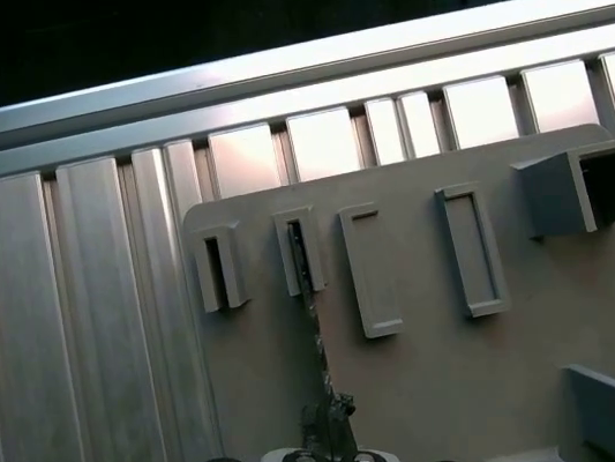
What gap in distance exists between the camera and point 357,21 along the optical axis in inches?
41.25

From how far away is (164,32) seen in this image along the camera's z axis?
40.37 inches

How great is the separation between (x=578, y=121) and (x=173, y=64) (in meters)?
0.97

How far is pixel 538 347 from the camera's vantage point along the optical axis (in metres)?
0.22

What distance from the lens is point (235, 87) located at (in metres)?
0.22

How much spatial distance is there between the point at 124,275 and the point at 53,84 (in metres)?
1.00

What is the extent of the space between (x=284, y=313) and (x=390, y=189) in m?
0.08

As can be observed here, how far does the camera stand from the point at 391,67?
0.23 metres

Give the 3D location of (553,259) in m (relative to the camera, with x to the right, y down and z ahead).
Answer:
(0.115, 0.013, 0.219)

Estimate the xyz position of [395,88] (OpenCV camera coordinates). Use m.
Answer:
(0.043, -0.070, 0.226)

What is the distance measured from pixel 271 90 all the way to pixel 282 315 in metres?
0.11

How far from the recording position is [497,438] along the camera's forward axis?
0.21 m

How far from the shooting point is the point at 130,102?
8.65 inches

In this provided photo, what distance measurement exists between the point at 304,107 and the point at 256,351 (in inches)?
4.69

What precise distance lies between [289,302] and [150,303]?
67 millimetres

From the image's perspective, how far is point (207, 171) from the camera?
223 mm

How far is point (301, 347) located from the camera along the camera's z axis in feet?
0.70

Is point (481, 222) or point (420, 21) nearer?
point (481, 222)

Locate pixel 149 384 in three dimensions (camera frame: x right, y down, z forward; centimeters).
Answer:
(-7.6, 7.3, 21.5)
